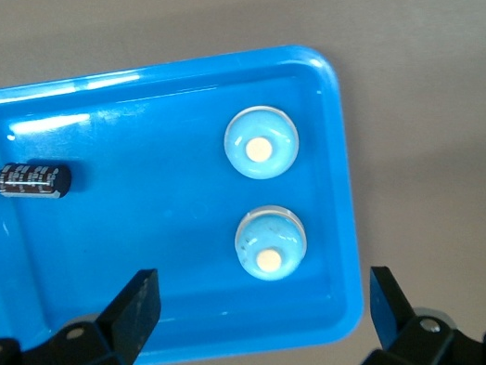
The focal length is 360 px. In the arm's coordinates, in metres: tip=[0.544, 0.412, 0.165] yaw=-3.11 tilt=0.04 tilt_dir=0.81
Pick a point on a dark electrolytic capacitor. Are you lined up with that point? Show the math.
Dark electrolytic capacitor: pixel (19, 179)
Spot straight below the gripper: (279, 182)
Error right in the picture ~ -0.216 m
Error up in the picture ~ 0.012 m
Picture right, in the arm's axes = (cos(yaw), sin(yaw)) = (cos(-3.11), sin(-3.11)) = (-1.000, -0.032)
Picture up, in the arm's axes = (-sin(yaw), cos(yaw)) = (0.032, -1.000)
Move = error right * picture right + error up * picture up = -0.216 * (-1.000, -0.032) + 0.012 * (0.032, -1.000) = (0.216, -0.005) m
New position = tip + move = (0.544, 0.412) + (0.216, -0.005) = (0.760, 0.407) m
Distance to move = sqrt(0.216**2 + (-0.005)**2) = 0.216 m
Lined up (within 0.02 m)? 0.216 >= 0.02, so no
